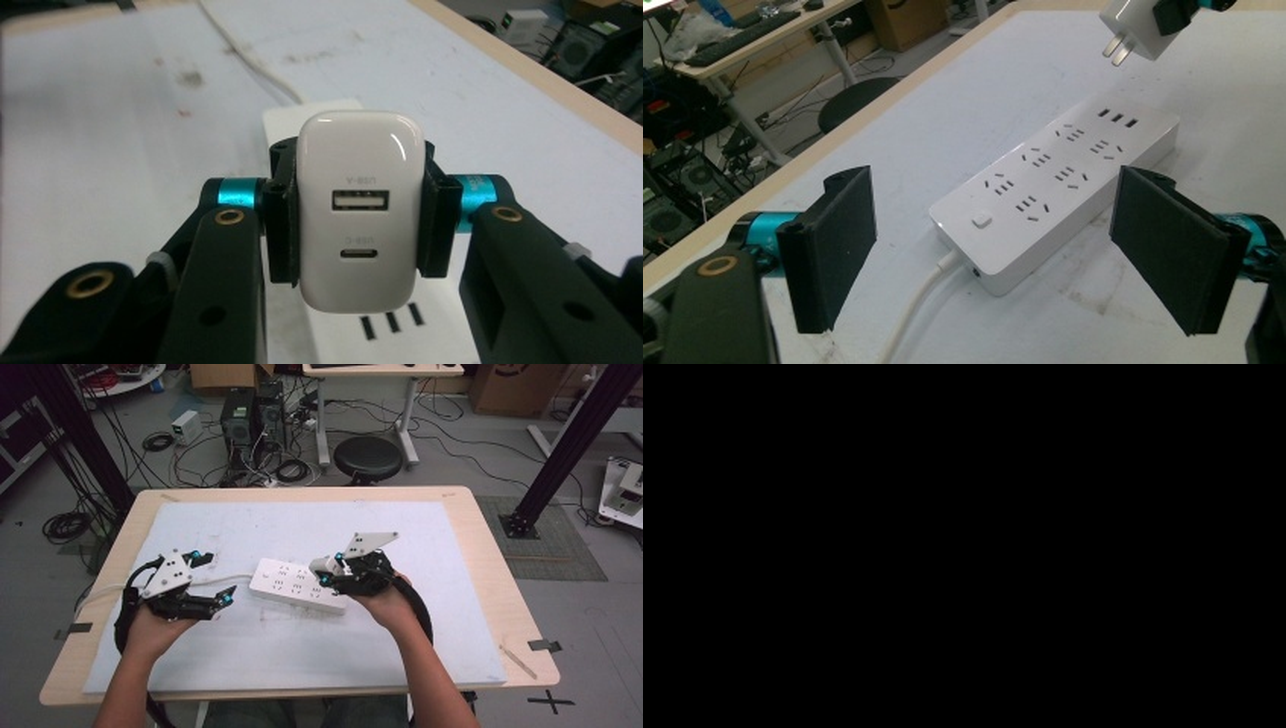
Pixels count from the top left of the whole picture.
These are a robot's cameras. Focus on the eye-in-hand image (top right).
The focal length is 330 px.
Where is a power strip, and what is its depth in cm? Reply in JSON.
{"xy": [1055, 188], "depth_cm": 25.2}
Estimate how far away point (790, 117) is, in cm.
225.4
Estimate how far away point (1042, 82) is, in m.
0.425
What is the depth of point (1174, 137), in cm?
27.9
